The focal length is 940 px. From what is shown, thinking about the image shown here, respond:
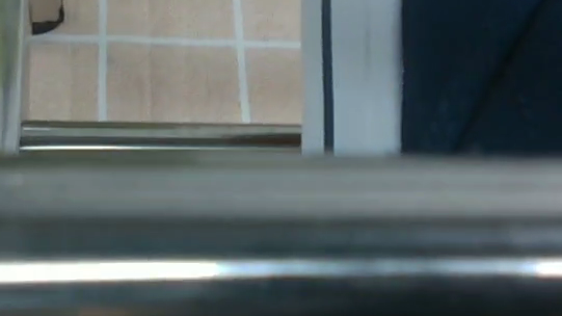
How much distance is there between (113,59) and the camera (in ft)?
1.069

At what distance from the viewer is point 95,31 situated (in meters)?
0.332

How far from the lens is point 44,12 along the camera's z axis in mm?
322

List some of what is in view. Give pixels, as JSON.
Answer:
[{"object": "rack tube", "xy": [175, 258]}]

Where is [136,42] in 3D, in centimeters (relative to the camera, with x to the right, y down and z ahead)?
(-5.1, -4.1, 33.2)

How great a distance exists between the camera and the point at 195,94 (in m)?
0.321

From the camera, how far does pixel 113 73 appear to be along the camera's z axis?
0.322 meters

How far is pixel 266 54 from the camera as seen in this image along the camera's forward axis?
33.9cm

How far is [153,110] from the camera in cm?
31.4

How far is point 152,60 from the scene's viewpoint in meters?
0.328
